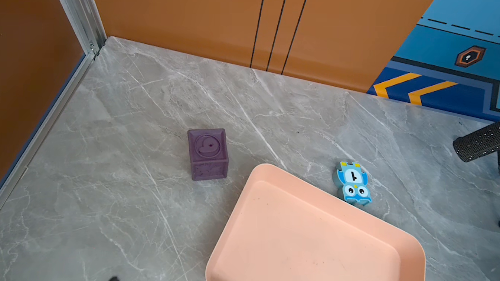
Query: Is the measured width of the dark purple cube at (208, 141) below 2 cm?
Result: no
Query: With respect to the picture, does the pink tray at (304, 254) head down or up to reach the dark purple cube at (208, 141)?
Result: up
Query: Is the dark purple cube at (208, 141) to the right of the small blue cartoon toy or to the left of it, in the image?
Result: left
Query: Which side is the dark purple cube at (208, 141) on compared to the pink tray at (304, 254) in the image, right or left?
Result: left
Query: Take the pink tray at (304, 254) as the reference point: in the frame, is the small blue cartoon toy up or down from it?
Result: up
